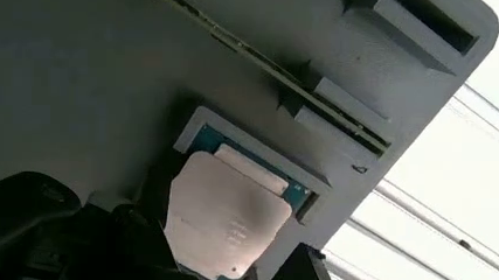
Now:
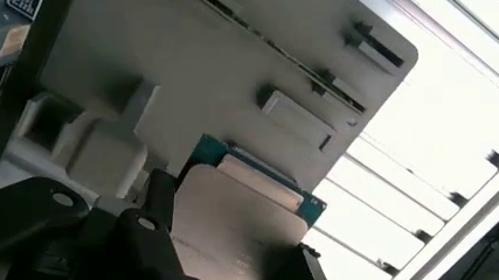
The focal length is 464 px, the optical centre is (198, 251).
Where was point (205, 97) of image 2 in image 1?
[69, 120]
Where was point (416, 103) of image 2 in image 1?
[487, 127]
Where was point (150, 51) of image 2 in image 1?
out of view
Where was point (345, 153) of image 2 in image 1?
[348, 220]
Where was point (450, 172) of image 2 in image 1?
out of view
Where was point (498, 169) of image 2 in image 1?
out of view
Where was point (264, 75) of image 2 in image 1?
[181, 75]
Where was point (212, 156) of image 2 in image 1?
moved
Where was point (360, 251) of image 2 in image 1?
out of view
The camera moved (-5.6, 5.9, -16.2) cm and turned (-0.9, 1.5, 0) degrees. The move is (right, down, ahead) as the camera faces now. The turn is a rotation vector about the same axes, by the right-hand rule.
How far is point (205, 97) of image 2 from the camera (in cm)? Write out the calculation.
Match in image 1: (69, 120)
Lens distortion: small
Without the rotation = (69, 120) rotated by (0.9, -1.5, 0) degrees = (55, 111)
Shift in x = 55 − 205 = -150 px
Pixels from centre = 55 − 198 = -143 px
Depth = (focal length × move right − pixels from centre × move ahead) / shift = (464 × (-5.6) − (-143) × (-16.2)) / (-150) = (-2598.4 − 2316.6) / (-150) = -4915 / (-150) = 32.8 cm
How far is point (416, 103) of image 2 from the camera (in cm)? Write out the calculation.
Match in image 1: (487, 127)
Lens distortion: small
Without the rotation = (487, 127) rotated by (0.9, -1.5, 0) degrees = (472, 121)
Shift in x = 472 − 416 = 56 px
Pixels from centre = 472 − 198 = 274 px
Depth = (focal length × move right − pixels from centre × move ahead) / shift = (464 × (-5.6) − 274 × (-16.2)) / 56 = (-2598.4 − (-4438.8)) / 56 = 1840.4 / 56 = 32.9 cm
